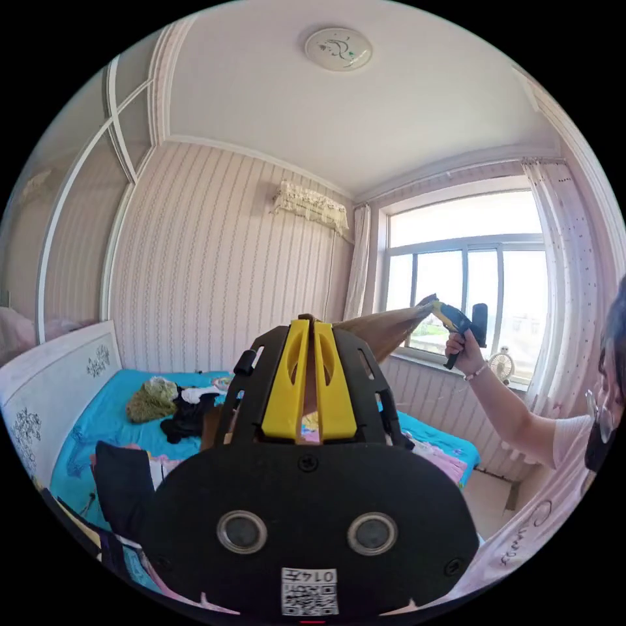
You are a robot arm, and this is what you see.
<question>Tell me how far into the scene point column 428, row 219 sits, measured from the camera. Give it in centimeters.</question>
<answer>181 cm</answer>
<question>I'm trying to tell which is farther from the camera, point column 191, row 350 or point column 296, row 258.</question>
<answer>Point column 296, row 258</answer>
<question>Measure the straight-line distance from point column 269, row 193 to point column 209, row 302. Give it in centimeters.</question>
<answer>136 cm</answer>
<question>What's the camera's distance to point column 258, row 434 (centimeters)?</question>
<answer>6 cm</answer>
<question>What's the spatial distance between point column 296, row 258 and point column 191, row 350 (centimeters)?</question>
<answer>154 cm</answer>
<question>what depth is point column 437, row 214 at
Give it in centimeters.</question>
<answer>171 cm</answer>
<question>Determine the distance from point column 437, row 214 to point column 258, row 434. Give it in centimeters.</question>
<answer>257 cm</answer>
